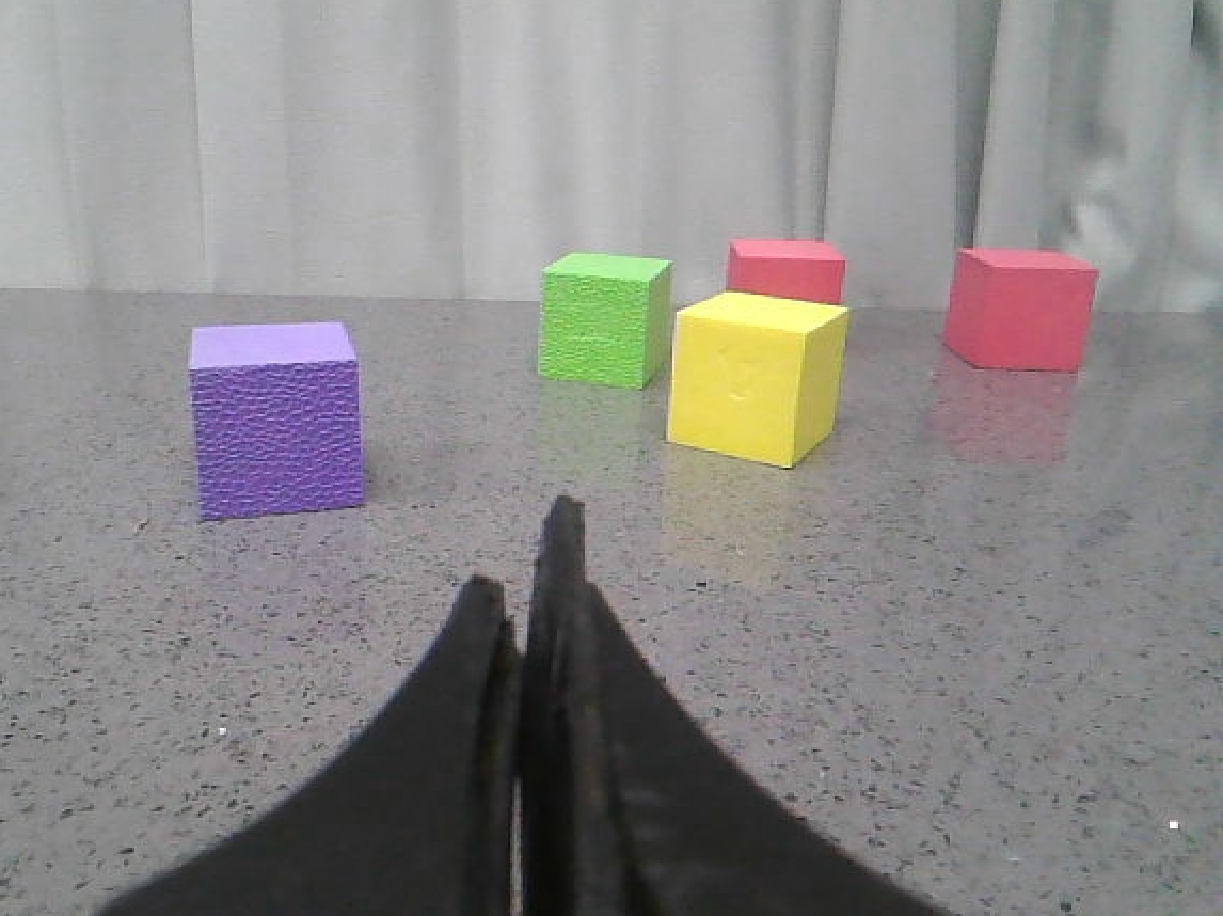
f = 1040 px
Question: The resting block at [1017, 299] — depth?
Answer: 23.8 inches

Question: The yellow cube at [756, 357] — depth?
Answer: 17.8 inches

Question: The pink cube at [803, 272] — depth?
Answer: 24.2 inches

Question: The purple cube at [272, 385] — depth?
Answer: 15.1 inches

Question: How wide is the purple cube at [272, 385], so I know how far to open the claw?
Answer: 2.3 inches

